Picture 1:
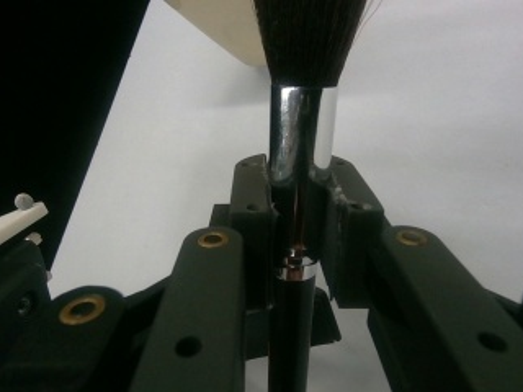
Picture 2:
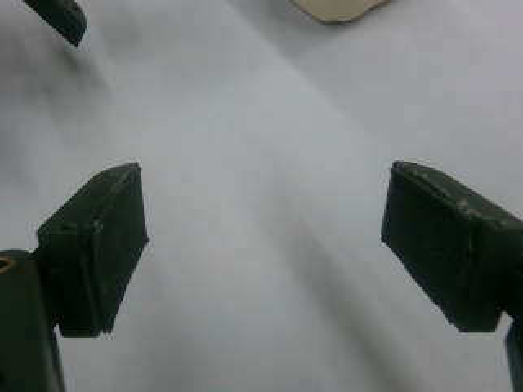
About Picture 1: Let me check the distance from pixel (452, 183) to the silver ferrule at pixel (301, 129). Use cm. 10.5
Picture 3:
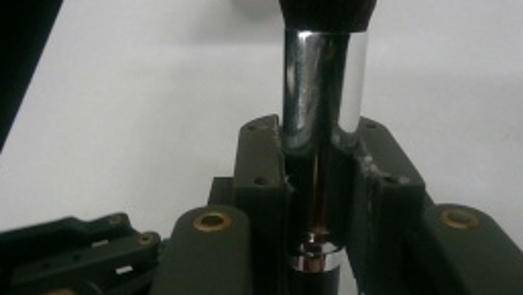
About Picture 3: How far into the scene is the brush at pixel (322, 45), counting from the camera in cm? 8.3
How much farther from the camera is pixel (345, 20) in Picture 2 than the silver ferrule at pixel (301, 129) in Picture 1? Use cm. 12.2
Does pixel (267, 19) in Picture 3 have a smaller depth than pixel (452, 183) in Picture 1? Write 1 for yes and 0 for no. 0
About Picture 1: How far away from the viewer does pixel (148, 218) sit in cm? 31.8
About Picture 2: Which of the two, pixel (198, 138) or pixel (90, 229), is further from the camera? pixel (198, 138)
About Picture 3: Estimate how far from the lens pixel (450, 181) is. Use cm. 16.2
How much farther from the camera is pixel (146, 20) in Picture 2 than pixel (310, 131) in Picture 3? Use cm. 15.7
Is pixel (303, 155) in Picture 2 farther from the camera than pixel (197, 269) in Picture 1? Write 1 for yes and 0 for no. 1
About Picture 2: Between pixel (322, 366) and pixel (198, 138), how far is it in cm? 12.7
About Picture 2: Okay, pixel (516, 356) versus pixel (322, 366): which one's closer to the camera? pixel (516, 356)
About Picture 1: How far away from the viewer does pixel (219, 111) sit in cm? 29.4
